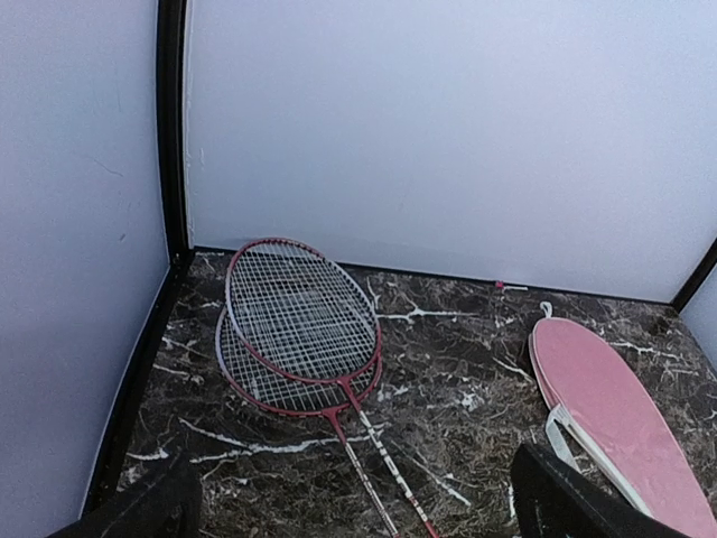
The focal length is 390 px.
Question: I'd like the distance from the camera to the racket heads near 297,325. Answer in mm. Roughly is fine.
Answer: approx. 506 millimeters

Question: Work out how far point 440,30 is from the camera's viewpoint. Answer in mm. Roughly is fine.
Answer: approx. 430 millimeters

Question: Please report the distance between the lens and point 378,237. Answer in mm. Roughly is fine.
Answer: approx. 634 millimeters

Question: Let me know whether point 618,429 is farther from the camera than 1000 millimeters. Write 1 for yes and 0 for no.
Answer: 0

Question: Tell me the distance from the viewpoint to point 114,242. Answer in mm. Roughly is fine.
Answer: approx. 392 millimeters

